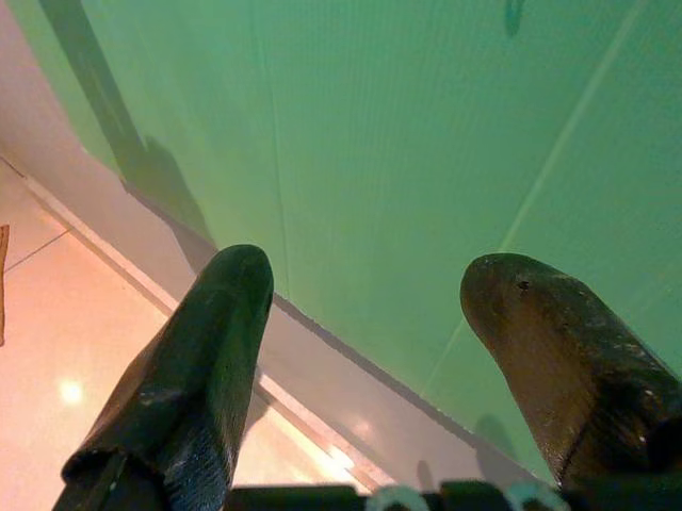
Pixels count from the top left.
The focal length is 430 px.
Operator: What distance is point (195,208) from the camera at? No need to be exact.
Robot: 35 cm.
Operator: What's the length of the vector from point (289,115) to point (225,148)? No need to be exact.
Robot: 7 cm.
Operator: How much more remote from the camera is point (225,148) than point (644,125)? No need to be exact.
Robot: 15 cm.
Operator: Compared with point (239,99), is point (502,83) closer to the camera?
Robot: Yes.
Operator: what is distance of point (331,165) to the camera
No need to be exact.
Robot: 20 cm.
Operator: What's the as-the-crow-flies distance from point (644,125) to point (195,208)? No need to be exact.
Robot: 31 cm.
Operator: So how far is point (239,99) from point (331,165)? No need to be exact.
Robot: 6 cm.
